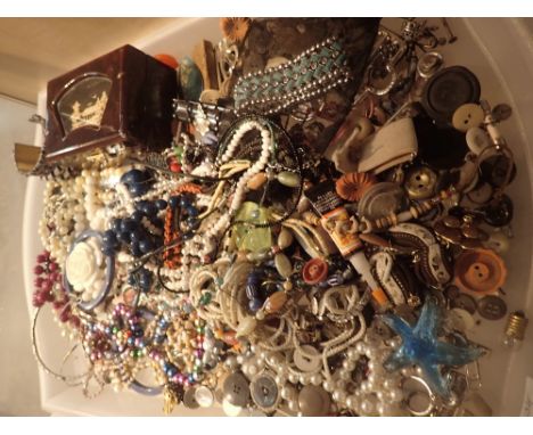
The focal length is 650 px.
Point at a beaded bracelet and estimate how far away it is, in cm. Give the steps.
Position in the image: (294, 80)
Opposite edges: (236, 105), (345, 58)
Apparent span = sqrt((345 - 236)**2 + (105 - 58)**2) = 119 px
Real span ~ 7.5 cm
Distance = focal length * real span / apparent span = 650 * 7.5 / 119 = 41.0 cm
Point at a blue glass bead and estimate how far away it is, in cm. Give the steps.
Position in the image: (190, 80)
Opposite edges: (186, 56), (194, 100)
Apparent span = sqrt((194 - 186)**2 + (100 - 56)**2) = 45 px
Real span ~ 3.5 cm
Distance = focal length * real span / apparent span = 650 * 3.5 / 45 = 50.6 cm
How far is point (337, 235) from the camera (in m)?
0.40
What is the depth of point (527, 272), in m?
0.38
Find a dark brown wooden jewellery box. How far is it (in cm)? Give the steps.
Position in the image: (111, 105)
Opposite edges: (48, 128), (175, 81)
Apparent span = sqrt((175 - 48)**2 + (128 - 81)**2) = 135 px
Real span ~ 10.5 cm
Distance = focal length * real span / apparent span = 650 * 10.5 / 135 = 50.6 cm
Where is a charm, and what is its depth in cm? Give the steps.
Position in the image: (427, 347)
Opposite edges: (384, 314), (464, 364)
Apparent span = sqrt((464 - 384)**2 + (364 - 314)**2) = 94 px
Real span ~ 5.5 cm
Distance = focal length * real span / apparent span = 650 * 5.5 / 94 = 38.0 cm
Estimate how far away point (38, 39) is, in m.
0.58
